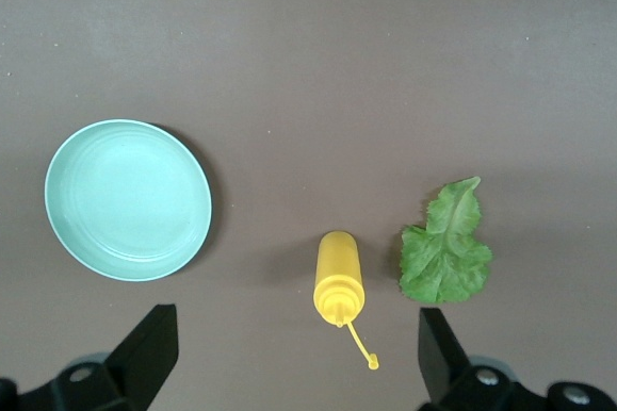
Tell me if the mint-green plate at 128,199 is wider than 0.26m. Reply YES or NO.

NO

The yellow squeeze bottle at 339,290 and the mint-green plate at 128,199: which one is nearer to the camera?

Looking at the yellow squeeze bottle at 339,290 and the mint-green plate at 128,199, what sits nearer the lens is the yellow squeeze bottle.

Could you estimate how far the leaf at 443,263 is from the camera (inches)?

The range from the camera to the leaf at 443,263 is 19.9in.

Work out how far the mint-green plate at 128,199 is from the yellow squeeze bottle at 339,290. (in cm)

The vector from the mint-green plate at 128,199 to the yellow squeeze bottle at 339,290 has a length of 29.7cm.

